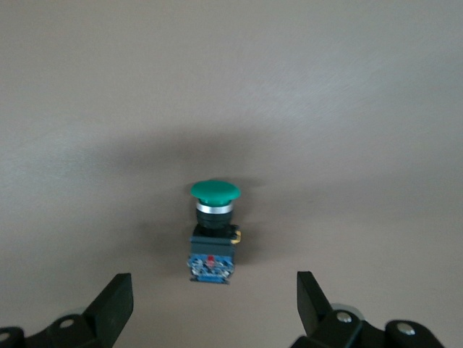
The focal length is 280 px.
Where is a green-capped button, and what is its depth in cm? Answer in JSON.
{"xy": [213, 192], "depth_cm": 21.5}
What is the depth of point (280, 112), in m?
0.223
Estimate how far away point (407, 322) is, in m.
0.096
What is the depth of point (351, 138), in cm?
22.5
